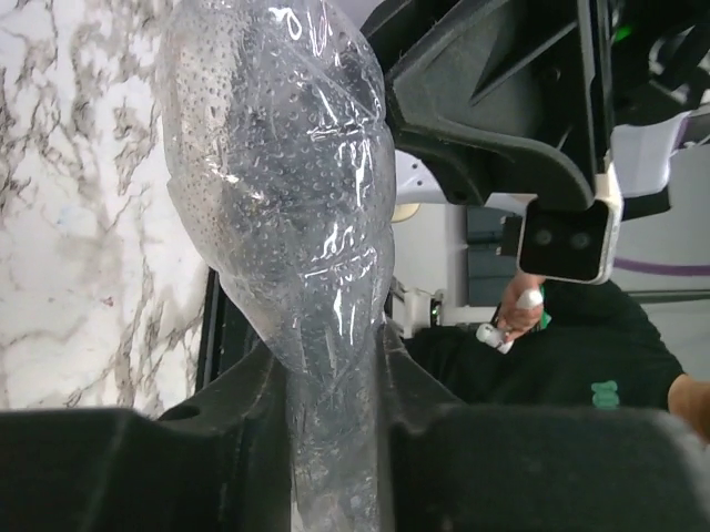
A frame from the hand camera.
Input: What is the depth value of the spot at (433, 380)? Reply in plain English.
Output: Relative to the camera, the spot at (433, 380) sits at a depth of 9.1 centimeters.
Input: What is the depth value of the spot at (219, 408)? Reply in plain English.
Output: Relative to the camera, the spot at (219, 408) sits at a depth of 7.4 centimeters.
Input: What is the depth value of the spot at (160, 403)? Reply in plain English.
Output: Relative to the camera, the spot at (160, 403) sits at a depth of 35.3 centimeters.
